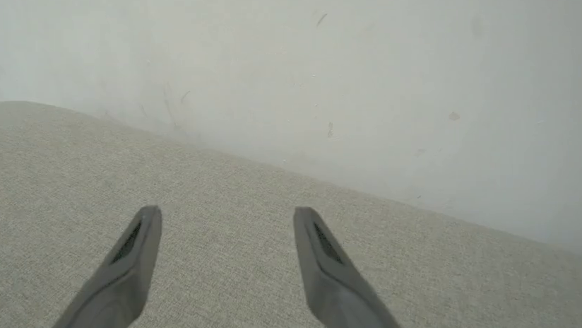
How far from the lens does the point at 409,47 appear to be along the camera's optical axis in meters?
0.37

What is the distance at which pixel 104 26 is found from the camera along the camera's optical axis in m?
0.51

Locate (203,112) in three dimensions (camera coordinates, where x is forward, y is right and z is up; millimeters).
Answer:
(518, -132, 78)

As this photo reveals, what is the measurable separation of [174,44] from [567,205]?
49.5 cm

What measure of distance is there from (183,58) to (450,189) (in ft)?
1.25

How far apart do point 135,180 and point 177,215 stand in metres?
0.07

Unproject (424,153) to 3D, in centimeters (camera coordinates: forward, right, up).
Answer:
(42.4, 14.8, 1.1)

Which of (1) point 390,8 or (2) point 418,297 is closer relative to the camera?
(2) point 418,297

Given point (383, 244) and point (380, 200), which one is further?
point (380, 200)

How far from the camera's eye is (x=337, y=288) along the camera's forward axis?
79 millimetres

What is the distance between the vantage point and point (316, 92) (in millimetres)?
433

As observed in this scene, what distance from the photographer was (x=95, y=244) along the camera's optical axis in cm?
23.2

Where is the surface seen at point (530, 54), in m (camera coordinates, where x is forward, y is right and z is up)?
(0.340, 0.207, 0.095)

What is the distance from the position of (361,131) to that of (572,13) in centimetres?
20.7

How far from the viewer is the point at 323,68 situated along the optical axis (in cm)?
41.6

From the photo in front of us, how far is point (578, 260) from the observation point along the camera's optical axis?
0.991ft

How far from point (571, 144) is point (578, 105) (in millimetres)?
39

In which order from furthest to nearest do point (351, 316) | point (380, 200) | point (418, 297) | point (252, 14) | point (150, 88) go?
point (150, 88)
point (252, 14)
point (380, 200)
point (418, 297)
point (351, 316)

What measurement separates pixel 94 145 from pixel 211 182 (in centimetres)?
15.5

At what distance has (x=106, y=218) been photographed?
25.6 centimetres

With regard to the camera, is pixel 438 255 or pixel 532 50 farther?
pixel 532 50

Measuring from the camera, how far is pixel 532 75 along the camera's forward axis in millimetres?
348

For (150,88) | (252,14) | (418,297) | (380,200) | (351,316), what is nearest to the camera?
(351,316)
